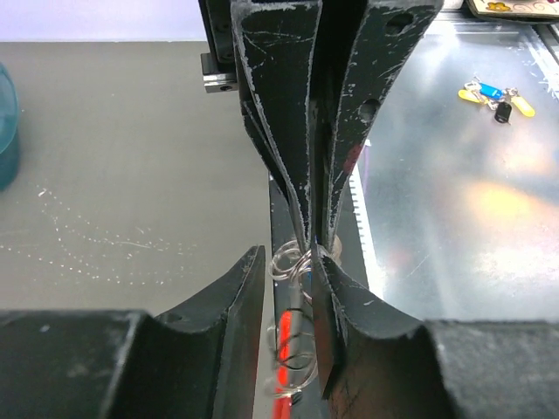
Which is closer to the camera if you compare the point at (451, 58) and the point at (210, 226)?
the point at (210, 226)
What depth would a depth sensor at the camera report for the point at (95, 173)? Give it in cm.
~48.1 cm
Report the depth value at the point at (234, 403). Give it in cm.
~7.6 cm
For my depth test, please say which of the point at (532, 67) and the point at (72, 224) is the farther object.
the point at (532, 67)
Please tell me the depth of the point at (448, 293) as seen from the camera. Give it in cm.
~41.3 cm
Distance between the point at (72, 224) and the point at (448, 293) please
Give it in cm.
~48.5 cm
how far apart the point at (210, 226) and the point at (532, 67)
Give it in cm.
~65.0 cm
